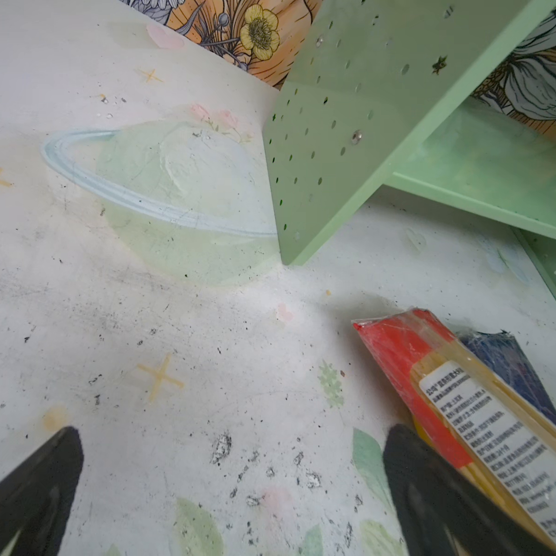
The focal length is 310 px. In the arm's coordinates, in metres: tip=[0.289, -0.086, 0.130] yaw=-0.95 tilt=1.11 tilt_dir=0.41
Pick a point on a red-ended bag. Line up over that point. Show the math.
Red-ended bag: at (476, 423)
Going straight down, the gripper lands at: (156, 473)
Error right in the image ≈ 0.186 m
Error up in the image ≈ 0.022 m
Image right, in the arm's axes = (cos(yaw), sin(yaw)) = (cos(-0.95), sin(-0.95)) = (0.582, -0.813)
Image up, in the arm's axes = (-sin(yaw), cos(yaw)) = (0.813, 0.582)
Move = error right × image right + error up × image up = 0.186 × (0.582, -0.813) + 0.022 × (0.813, 0.582) = (0.126, -0.138) m
New position = tip + move = (0.289, -0.086) + (0.126, -0.138) = (0.415, -0.224) m
Length of the move = √(0.126² + (-0.138)²) = 0.187 m
Lined up before the move (within 0.02 m)? 0.187 ≥ 0.02, so no
